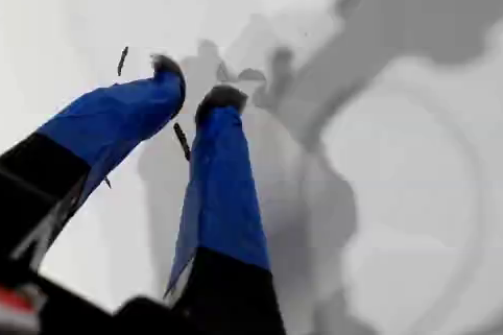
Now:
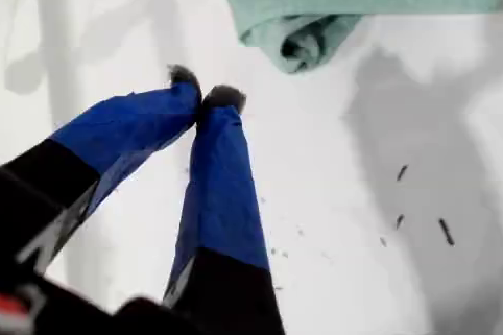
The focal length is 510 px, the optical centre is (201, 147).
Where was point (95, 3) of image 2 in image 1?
out of view
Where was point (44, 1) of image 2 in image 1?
out of view
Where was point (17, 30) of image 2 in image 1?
out of view
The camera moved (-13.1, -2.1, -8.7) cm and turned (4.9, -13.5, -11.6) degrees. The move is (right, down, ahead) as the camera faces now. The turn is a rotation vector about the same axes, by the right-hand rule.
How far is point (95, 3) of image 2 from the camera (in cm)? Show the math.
In image 1: out of view, so can't triangulate
Estimated depth ≈ 43.7 cm
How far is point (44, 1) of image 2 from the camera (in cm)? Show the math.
In image 1: out of view, so can't triangulate
Estimated depth ≈ 48.4 cm
